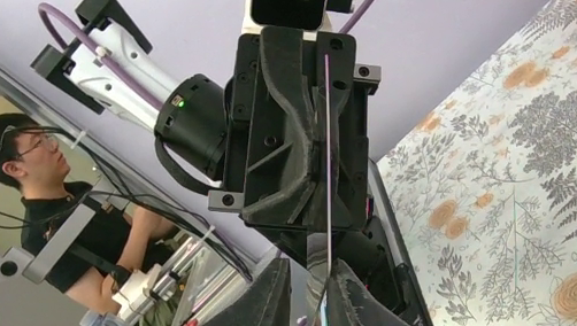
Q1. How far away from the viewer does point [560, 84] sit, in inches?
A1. Roughly 20.9 in.

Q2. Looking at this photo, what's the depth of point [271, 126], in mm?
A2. Roughly 248 mm.

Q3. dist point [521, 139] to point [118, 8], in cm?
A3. 40.8 cm

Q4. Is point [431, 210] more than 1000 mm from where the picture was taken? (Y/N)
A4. N.

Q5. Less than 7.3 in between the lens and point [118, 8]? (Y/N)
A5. N.

